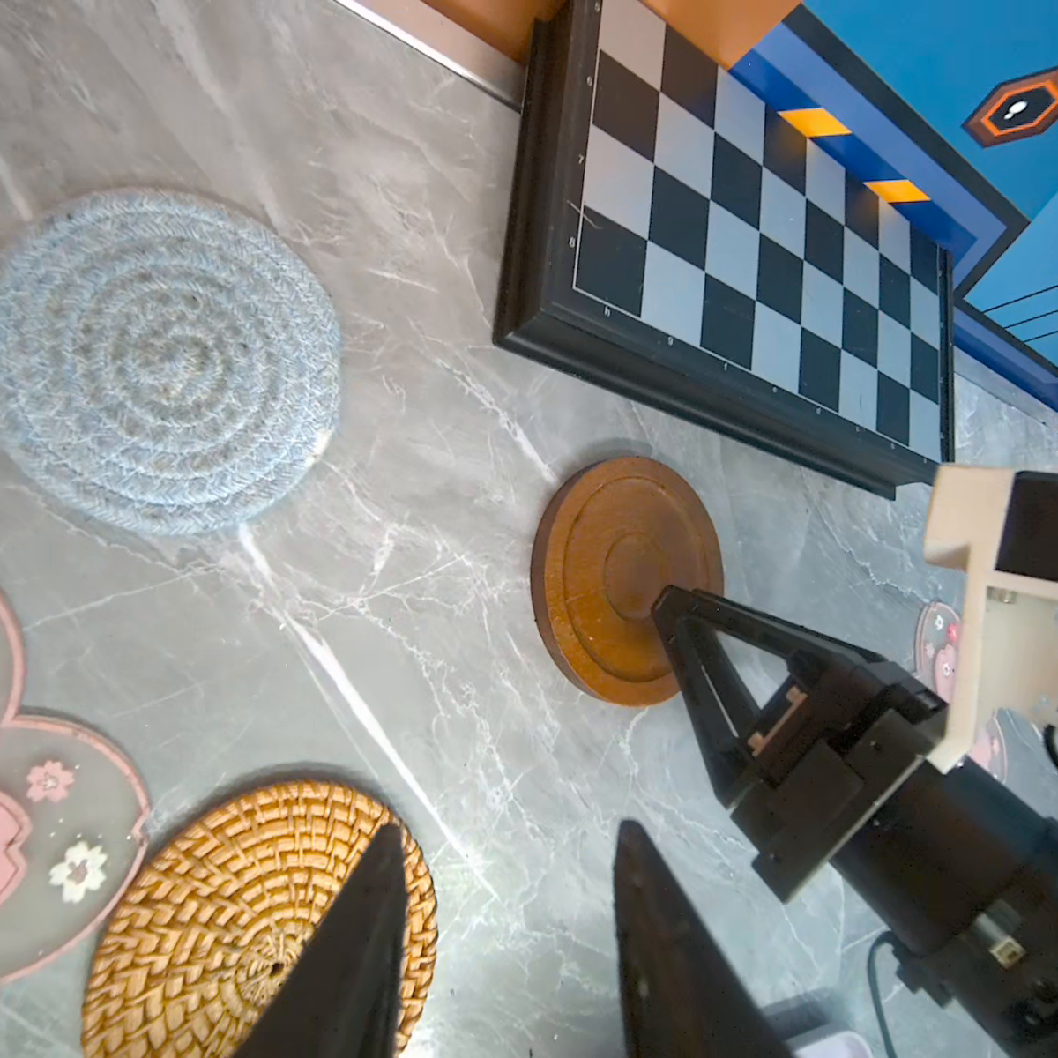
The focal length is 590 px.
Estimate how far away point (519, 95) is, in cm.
29.3
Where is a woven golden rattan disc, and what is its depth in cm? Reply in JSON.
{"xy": [223, 905], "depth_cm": 18.8}
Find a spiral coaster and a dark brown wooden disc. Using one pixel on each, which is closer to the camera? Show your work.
Spiral coaster: pixel (158, 339), depth ≈ 19.6 cm
Dark brown wooden disc: pixel (629, 538), depth ≈ 27.7 cm
Compare the depths: 19.6 < 27.7
Answer: spiral coaster
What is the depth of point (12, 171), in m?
0.181
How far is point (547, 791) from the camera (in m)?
0.255
